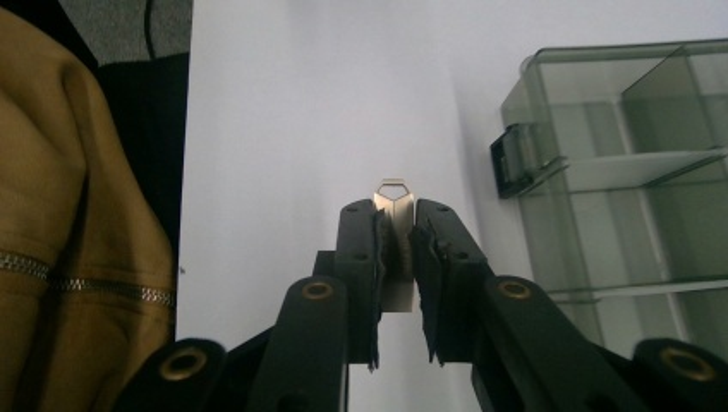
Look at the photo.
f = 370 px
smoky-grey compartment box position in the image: (620, 172)
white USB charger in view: No.
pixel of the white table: (284, 129)
